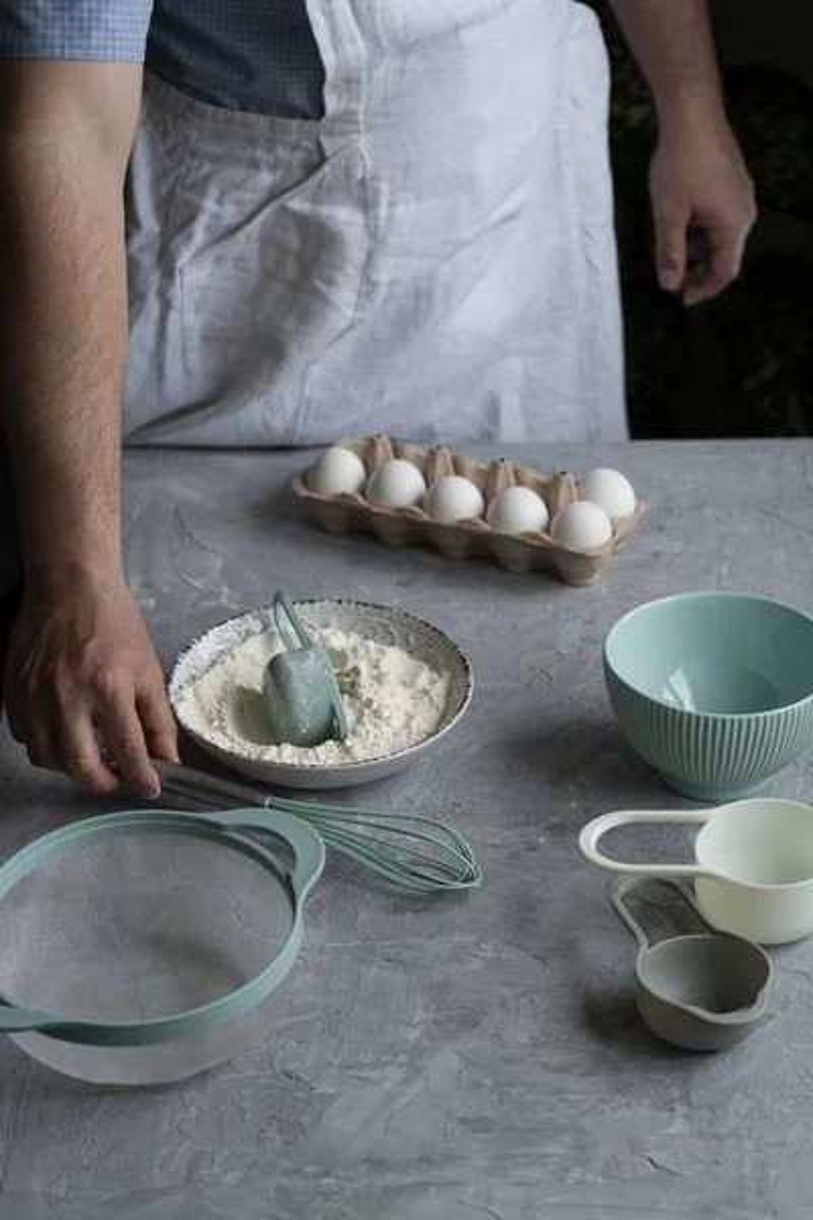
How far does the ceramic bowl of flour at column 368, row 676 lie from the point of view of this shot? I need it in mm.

1601 mm

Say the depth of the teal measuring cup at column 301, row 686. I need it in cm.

154.8 cm

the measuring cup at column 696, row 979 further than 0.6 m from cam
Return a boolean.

True

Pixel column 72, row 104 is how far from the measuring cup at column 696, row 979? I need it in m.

0.772 m

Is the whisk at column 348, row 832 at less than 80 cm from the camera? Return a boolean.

False

